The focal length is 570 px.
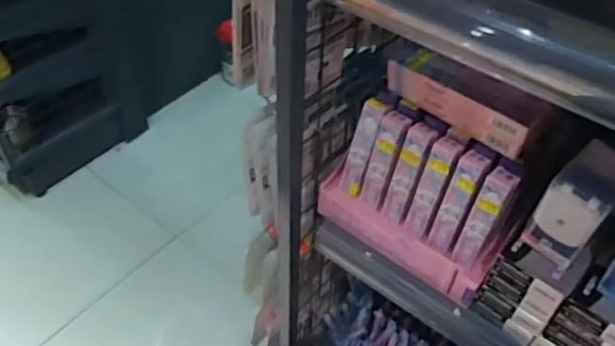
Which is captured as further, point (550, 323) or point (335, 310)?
point (335, 310)

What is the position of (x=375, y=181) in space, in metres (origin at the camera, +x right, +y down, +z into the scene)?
(0.078, 0.010, 0.648)

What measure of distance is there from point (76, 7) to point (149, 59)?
13.05 inches

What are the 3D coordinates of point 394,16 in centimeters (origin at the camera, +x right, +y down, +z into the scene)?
(7.0, -12.5, 45.3)

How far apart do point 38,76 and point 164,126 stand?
0.584 metres

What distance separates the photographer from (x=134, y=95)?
1981 millimetres

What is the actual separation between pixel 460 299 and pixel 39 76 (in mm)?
1437

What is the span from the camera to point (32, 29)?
1.576m

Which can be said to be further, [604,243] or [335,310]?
[335,310]

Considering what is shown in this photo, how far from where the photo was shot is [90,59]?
5.890 ft

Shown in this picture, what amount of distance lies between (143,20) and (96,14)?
0.181 meters

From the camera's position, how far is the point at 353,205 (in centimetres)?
67.5

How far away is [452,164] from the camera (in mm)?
569

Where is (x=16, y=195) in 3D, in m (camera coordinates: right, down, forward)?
(-0.946, 0.072, 1.844)

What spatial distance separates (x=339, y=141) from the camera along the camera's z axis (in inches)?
27.92

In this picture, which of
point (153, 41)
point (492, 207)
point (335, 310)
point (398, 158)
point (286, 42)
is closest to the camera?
point (286, 42)

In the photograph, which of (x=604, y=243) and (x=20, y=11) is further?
(x=20, y=11)

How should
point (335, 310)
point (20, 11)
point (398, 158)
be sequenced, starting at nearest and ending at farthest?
point (398, 158) < point (335, 310) < point (20, 11)

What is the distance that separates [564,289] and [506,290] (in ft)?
0.195

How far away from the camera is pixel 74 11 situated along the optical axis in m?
1.698

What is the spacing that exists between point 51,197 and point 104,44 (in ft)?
1.886

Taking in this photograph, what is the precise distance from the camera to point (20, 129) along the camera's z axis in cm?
168.6

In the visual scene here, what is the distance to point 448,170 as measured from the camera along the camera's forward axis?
57.8 centimetres
